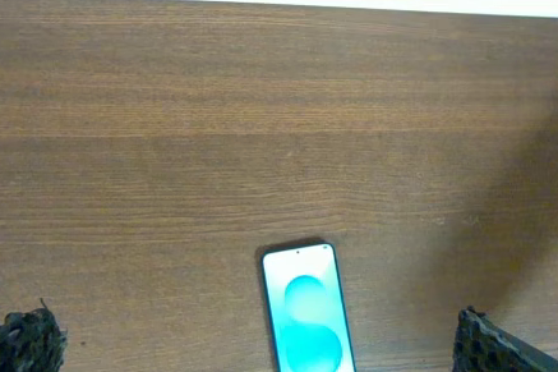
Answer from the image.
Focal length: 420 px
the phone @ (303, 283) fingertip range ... 12.7 inches.
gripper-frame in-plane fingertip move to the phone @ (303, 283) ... Right by 1.5 inches, down by 7.5 inches.
